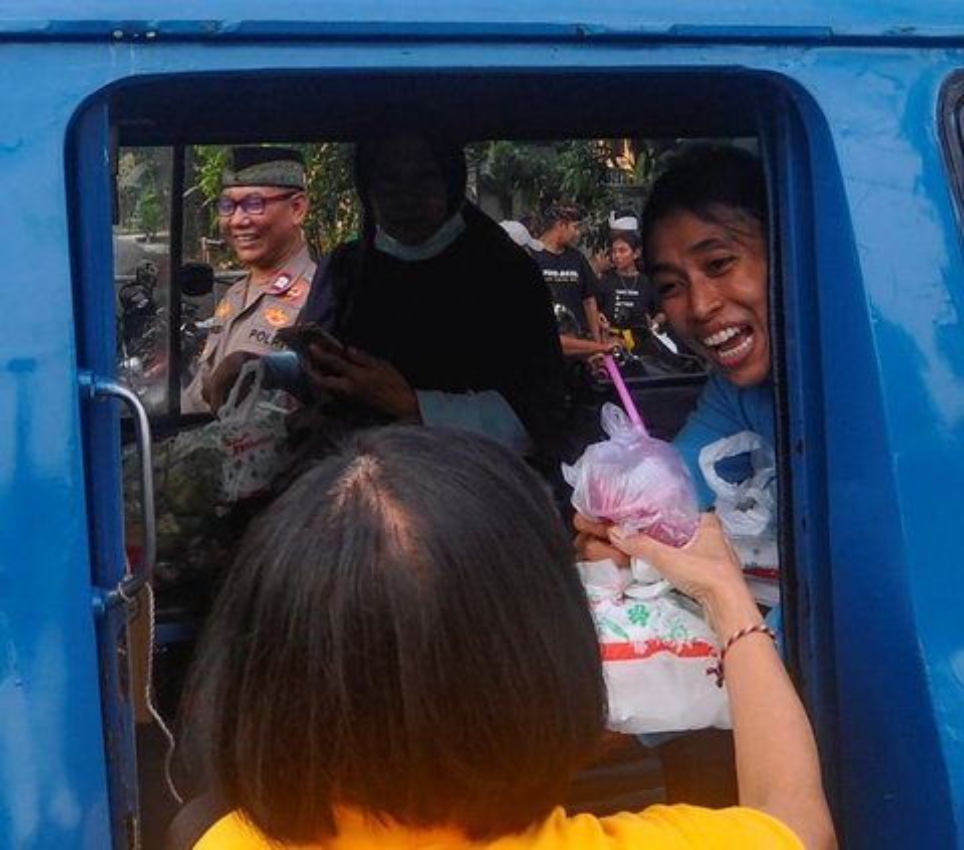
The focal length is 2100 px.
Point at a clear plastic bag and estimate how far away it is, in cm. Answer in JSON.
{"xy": [748, 509], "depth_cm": 246.6}
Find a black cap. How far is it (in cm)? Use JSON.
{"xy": [266, 167], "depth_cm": 398.2}
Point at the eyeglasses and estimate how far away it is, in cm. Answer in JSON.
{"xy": [250, 203], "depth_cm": 418.2}
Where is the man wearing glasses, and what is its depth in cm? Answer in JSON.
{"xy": [264, 256], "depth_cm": 421.8}
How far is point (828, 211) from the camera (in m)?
2.24
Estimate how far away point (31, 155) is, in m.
2.10
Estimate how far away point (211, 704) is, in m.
1.98
